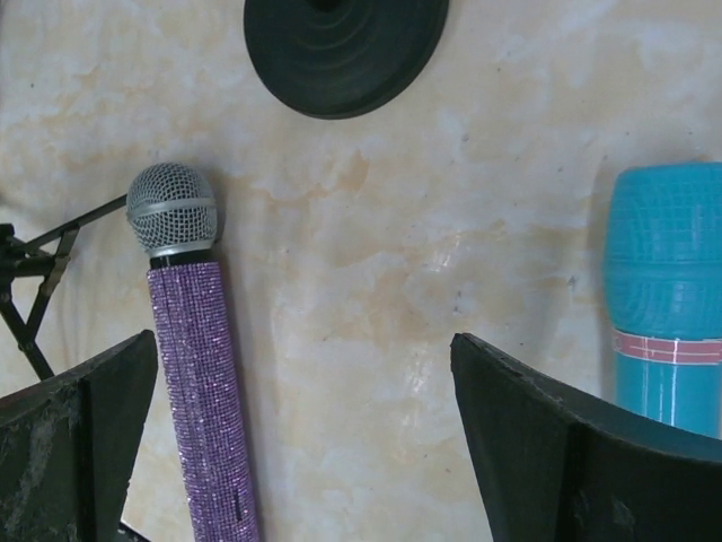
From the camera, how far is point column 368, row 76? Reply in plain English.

Estimated at 241mm.

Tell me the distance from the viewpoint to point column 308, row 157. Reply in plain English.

Close to 269mm.

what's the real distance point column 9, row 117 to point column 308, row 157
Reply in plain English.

Roughly 267mm.

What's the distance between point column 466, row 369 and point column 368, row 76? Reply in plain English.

About 162mm, straight-line.

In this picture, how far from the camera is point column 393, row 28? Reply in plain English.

It's roughly 232mm from the lens.

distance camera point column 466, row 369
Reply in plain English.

Close to 137mm.

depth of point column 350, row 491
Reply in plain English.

About 272mm from the camera.

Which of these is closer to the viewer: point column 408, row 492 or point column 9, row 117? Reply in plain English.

Point column 408, row 492 sits closer.

